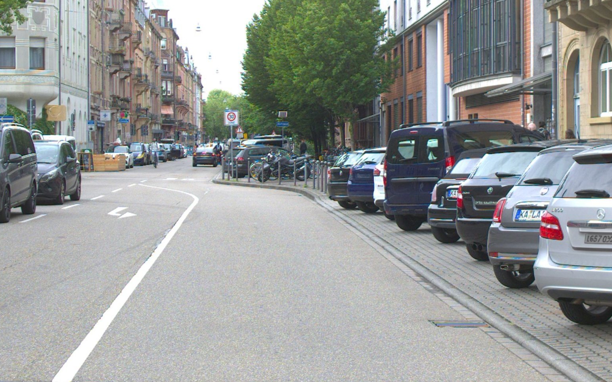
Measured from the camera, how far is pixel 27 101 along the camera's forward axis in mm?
73082

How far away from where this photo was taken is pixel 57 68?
242 ft

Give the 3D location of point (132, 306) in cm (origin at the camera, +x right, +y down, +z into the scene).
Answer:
(-164, 109, 1279)

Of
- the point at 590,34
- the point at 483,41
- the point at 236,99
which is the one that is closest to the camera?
the point at 590,34

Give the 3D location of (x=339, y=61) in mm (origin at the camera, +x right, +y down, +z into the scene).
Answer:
(1692, -6400, 67647)

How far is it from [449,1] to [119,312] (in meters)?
51.0

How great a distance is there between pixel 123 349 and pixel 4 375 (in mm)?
1508

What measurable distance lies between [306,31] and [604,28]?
124 ft

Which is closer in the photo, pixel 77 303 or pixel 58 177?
pixel 77 303

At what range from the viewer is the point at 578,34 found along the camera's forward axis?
1460 inches

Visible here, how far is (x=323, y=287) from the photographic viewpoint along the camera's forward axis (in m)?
15.0

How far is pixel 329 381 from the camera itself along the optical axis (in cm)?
905

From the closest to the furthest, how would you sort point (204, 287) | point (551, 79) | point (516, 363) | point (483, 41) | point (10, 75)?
point (516, 363) < point (204, 287) < point (551, 79) < point (483, 41) < point (10, 75)

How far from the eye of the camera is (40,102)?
2895 inches

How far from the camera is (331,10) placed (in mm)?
66909

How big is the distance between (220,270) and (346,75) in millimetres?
51748

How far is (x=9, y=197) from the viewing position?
25.1m

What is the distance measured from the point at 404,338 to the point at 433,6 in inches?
2251

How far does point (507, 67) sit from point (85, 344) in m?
35.5

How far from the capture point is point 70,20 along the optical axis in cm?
7549

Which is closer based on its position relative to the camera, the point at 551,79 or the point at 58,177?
the point at 58,177

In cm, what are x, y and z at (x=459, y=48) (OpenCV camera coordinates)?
(671, -618, 5922)

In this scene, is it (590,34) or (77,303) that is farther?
(590,34)
